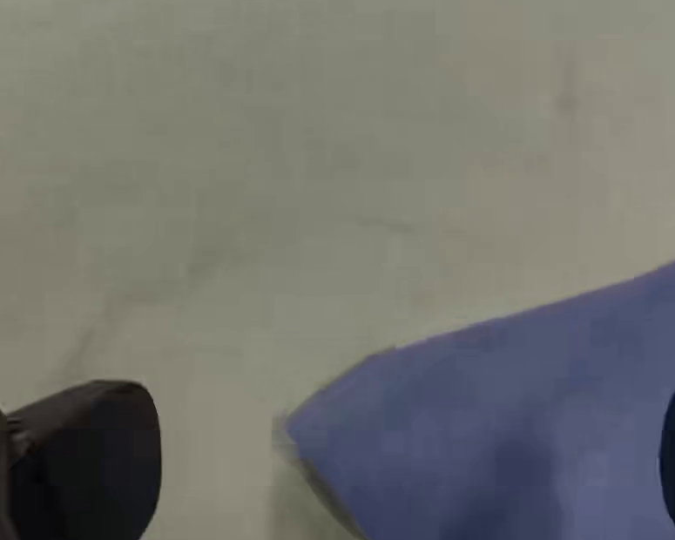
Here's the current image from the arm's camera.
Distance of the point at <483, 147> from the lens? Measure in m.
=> Estimated at 0.177 m.
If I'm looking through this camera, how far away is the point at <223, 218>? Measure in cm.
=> Approximately 17.8 cm.
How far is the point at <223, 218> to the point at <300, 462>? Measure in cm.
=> ~8.8 cm
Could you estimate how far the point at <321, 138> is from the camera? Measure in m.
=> I'd estimate 0.189 m.
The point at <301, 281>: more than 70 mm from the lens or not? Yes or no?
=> Yes.
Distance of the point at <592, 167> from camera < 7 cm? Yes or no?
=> No.
